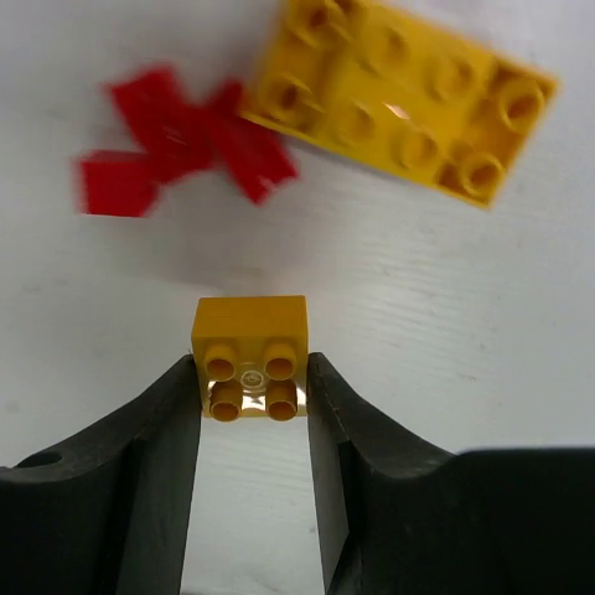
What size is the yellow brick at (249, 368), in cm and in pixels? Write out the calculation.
Real span ≈ 3.5 cm
Endpoints: (248, 298), (251, 416)
Span in the image = sqrt((251 - 248)^2 + (416 - 298)^2) = 118 px
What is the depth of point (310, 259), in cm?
16.9
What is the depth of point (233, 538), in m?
0.242
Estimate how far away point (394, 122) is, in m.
0.110
